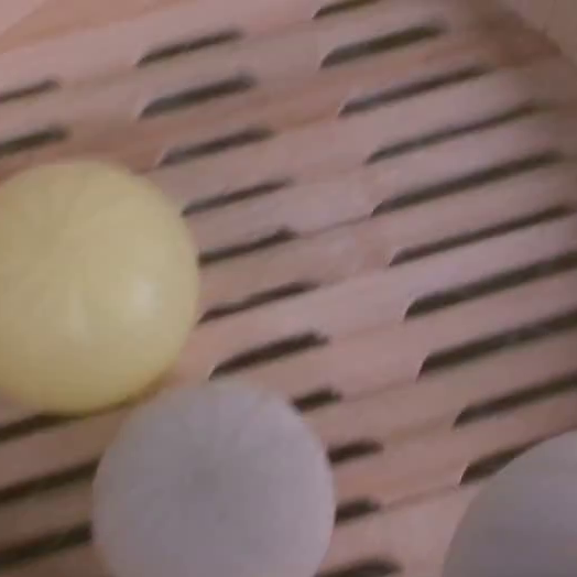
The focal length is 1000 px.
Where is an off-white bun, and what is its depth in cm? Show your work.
Position in the image: (216, 493)
Opposite edges: (94, 508), (334, 508)
Size in the image = 334 - 94 = 240 px
Real size ≈ 5.0 cm
Distance = focal length * real size / size in the image = 1000 * 5.0 / 240 = 20.8 cm
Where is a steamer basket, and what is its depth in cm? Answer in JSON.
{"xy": [460, 169], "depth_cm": 25.4}
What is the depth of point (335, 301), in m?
0.243
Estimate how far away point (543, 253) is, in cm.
24.5
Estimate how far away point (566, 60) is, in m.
0.256
